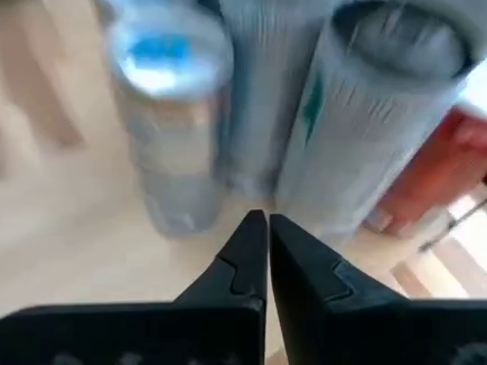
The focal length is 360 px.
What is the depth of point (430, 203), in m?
0.21
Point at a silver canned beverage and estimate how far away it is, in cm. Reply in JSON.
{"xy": [392, 64], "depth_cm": 12.6}
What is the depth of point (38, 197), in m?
0.26
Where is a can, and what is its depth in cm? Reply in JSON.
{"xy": [170, 52], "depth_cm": 15.1}
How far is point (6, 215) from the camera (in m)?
0.24
